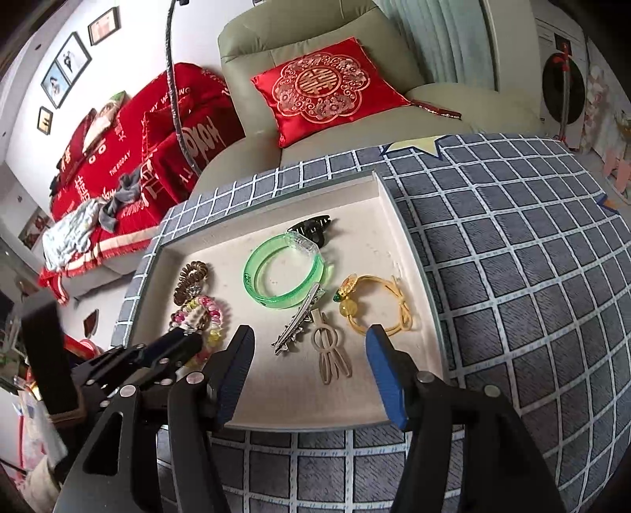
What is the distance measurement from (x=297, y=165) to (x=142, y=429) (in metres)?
0.355

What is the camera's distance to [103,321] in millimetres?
1329

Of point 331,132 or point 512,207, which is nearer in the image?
point 512,207

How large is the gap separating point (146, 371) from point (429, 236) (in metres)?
0.257

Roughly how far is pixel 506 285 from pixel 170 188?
0.893 meters

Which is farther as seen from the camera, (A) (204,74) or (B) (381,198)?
(A) (204,74)

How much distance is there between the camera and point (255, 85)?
0.694 meters

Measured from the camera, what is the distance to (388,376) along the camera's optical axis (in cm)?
8.2

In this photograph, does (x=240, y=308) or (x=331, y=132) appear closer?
(x=240, y=308)

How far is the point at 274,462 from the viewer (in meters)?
0.134

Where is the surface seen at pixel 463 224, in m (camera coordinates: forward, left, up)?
(0.190, -0.143, 0.041)

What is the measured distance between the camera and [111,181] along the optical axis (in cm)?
125.4

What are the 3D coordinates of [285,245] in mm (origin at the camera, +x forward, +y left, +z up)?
(240, 23, 24)

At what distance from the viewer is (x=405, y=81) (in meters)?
0.664

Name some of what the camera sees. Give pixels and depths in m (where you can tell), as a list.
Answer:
- grey checked cloth (513, 256): 0.153 m
- silver clip (300, 319): 0.184 m
- tray (390, 221)
- beige hair clip (331, 352): 0.166 m

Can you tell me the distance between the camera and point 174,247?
0.293 m

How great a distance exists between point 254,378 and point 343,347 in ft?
0.247

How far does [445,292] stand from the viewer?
0.537 feet
